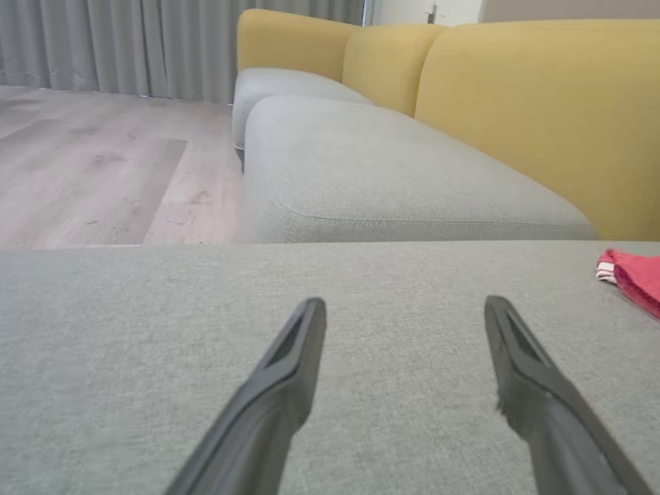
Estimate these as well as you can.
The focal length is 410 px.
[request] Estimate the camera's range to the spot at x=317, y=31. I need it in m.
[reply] About 2.509m from the camera.
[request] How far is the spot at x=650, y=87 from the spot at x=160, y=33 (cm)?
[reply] 333.8cm
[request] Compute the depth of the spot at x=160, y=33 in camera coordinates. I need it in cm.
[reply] 317.2cm.
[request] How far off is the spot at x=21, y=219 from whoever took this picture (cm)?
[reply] Roughly 122.4cm from the viewpoint.
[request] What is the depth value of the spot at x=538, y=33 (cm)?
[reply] Approximately 89.3cm.
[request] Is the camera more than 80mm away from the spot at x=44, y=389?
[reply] Yes.
